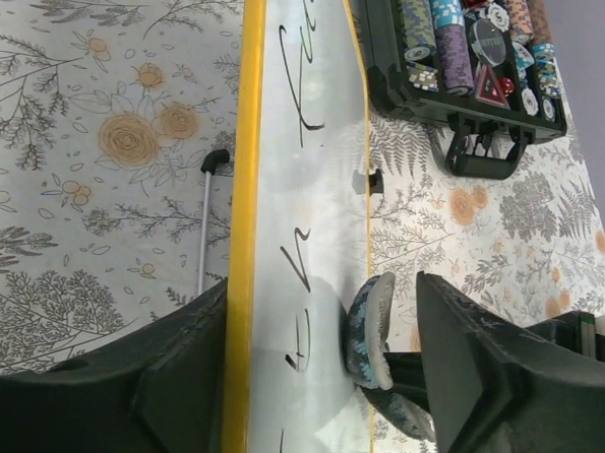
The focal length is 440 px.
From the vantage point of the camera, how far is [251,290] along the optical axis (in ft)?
0.383

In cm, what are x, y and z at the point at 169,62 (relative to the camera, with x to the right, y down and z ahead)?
(-10.2, -12.7, 34.9)

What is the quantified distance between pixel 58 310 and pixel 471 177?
1.420 ft

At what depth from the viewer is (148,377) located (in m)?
0.068

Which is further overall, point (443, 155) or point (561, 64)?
point (561, 64)

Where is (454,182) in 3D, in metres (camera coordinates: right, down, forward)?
(0.181, -0.053, 0.507)

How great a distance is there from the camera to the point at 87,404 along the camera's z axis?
0.053 metres

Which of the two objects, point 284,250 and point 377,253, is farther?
point 377,253

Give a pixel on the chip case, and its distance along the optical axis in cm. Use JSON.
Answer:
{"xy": [460, 52], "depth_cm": 44.8}

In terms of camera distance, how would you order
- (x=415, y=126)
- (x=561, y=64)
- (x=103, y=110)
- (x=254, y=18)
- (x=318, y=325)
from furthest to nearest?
(x=561, y=64), (x=415, y=126), (x=103, y=110), (x=318, y=325), (x=254, y=18)

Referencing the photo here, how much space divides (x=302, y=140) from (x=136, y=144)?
7.59 inches

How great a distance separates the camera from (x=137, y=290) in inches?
12.07

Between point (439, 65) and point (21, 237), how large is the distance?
0.397m

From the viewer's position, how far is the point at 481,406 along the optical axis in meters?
0.075

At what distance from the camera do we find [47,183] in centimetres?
29.1

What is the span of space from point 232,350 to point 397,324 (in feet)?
1.104

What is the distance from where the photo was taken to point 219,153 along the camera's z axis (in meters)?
0.350

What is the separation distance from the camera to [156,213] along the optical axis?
1.058 ft
